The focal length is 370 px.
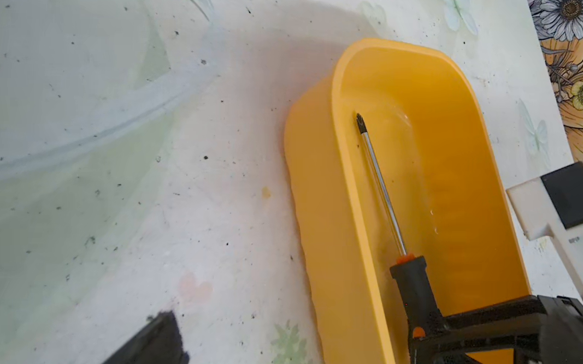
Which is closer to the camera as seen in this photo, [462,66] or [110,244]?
[110,244]

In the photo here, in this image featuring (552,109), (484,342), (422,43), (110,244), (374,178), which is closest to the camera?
(110,244)

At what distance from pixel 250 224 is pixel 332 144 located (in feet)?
0.221

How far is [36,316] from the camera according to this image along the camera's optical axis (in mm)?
170

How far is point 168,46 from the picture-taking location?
213mm

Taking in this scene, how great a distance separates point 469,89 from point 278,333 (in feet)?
0.697

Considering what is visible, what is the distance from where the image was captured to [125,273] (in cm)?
18.7

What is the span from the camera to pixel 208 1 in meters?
0.230

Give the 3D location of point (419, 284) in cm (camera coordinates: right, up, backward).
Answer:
(8.7, -6.4, -24.6)

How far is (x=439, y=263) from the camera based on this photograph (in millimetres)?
313

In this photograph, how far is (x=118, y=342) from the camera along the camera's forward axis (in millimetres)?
183

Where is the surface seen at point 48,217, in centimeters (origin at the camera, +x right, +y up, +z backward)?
(-9.5, -1.1, -17.6)

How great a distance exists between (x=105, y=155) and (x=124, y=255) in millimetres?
43

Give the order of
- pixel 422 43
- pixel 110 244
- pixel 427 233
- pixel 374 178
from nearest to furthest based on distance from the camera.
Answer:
pixel 110 244
pixel 374 178
pixel 427 233
pixel 422 43

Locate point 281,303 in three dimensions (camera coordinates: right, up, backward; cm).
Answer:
(-0.3, -6.3, -22.5)

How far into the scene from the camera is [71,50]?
188mm

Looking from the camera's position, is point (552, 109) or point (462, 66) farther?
point (552, 109)

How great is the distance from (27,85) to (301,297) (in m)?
0.166

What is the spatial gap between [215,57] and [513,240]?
24.9 cm

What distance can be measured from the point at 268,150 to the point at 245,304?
0.267 feet

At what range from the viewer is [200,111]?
0.216 meters

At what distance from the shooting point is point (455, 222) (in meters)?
0.304
